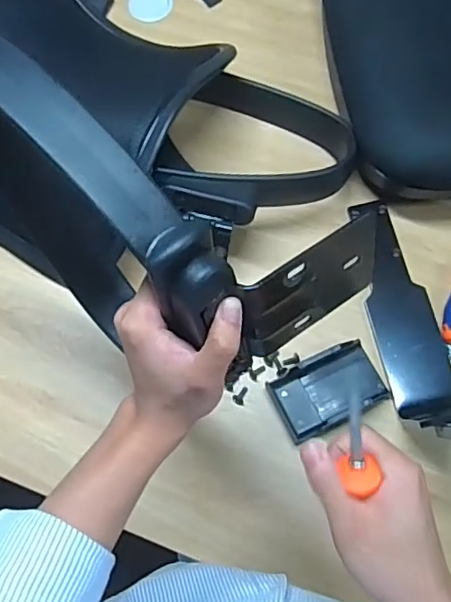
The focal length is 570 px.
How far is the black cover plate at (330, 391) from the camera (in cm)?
65.1
